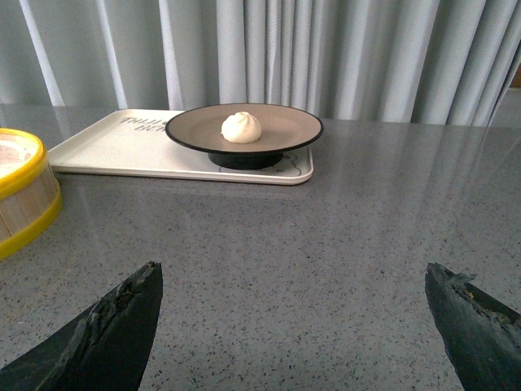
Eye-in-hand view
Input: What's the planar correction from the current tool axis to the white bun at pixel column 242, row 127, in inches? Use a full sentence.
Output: In the tool frame, pointing the fingers straight at the white bun at pixel column 242, row 127 calls for a shift of 1.4 inches to the left and 2.8 inches down.
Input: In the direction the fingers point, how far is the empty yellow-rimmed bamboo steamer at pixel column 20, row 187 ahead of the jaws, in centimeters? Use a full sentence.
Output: Counting only the direction the gripper points, the empty yellow-rimmed bamboo steamer at pixel column 20, row 187 is ahead of the jaw tips by 18.1 centimeters.
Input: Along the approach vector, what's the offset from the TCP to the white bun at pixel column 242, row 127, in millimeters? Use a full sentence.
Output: The axial distance from the jaws to the white bun at pixel column 242, row 127 is 370 millimeters.
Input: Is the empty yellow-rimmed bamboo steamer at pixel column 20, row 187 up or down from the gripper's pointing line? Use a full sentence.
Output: In the gripper's own frame, pointing straight at the empty yellow-rimmed bamboo steamer at pixel column 20, row 187 requires the gripper to move down.
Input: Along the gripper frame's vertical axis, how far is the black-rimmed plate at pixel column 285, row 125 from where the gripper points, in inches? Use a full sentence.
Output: In the end effector's frame, the vertical correction needed to align with the black-rimmed plate at pixel column 285, row 125 is 3.4 inches down.
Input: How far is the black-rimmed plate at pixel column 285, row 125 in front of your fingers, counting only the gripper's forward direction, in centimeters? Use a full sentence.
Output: Counting only the direction the gripper points, the black-rimmed plate at pixel column 285, row 125 is ahead of the jaw tips by 43.1 centimeters.
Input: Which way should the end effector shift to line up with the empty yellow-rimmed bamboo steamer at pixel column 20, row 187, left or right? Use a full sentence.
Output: The empty yellow-rimmed bamboo steamer at pixel column 20, row 187 lies to the gripper's left.
